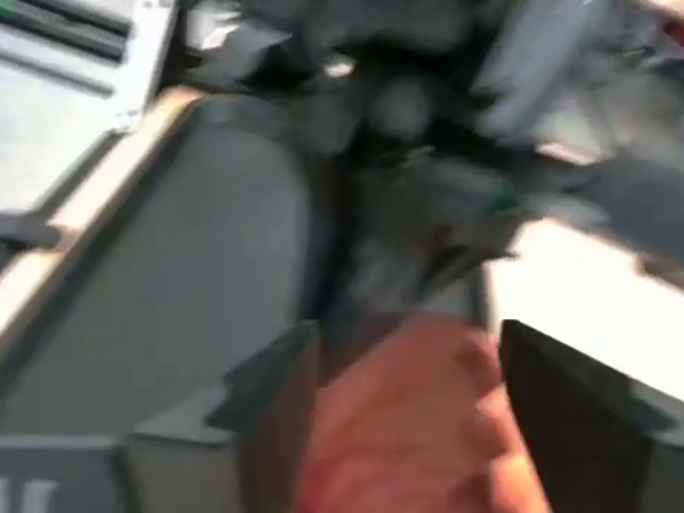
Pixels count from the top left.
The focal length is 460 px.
Compute the depth of point <69, 247> in camera coordinates. Around 0.356 meters.
Give me the range from the camera to point <50, 388>. Its depth is about 0.305 meters.
Checking: how far is point <679, 70> from my camera right now? Maybe 3.513 meters.
